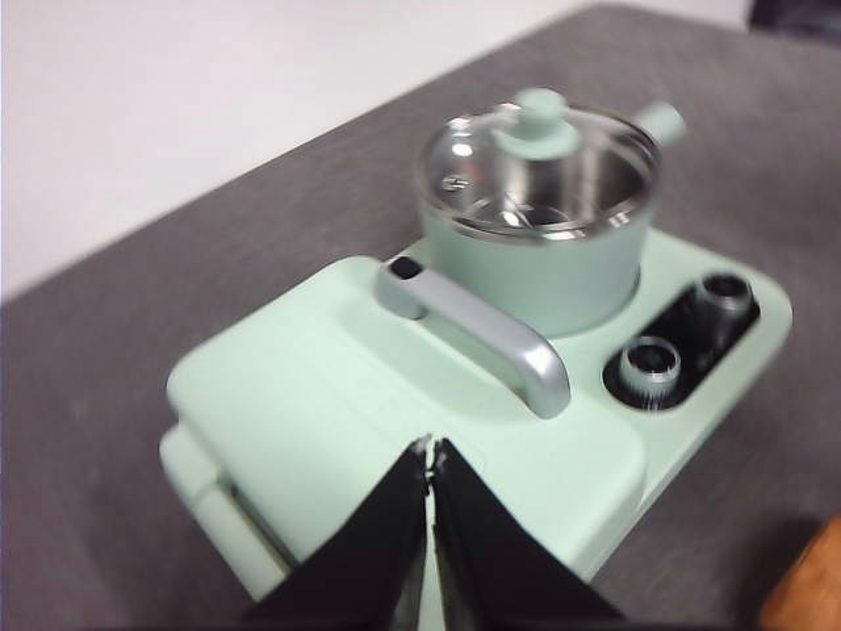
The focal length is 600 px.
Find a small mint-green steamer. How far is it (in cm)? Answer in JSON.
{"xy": [539, 251], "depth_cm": 34.7}
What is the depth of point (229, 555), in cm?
30.6
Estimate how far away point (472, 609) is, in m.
0.073
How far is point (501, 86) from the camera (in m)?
0.809
